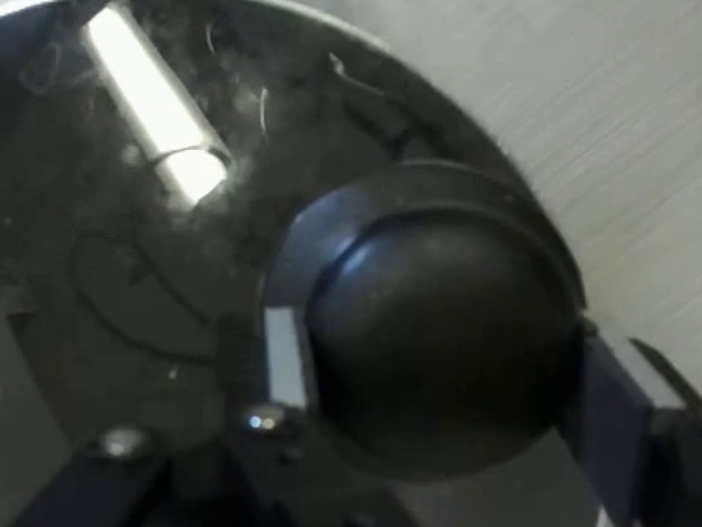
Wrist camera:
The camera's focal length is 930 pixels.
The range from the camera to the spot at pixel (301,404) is 131 mm.
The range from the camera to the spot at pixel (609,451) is 149 mm.
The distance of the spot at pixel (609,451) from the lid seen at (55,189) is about 120 mm.
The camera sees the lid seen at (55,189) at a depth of 192 mm.
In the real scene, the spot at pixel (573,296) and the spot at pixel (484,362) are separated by 20 mm, point to point.
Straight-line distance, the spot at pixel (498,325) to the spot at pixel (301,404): 42 mm.
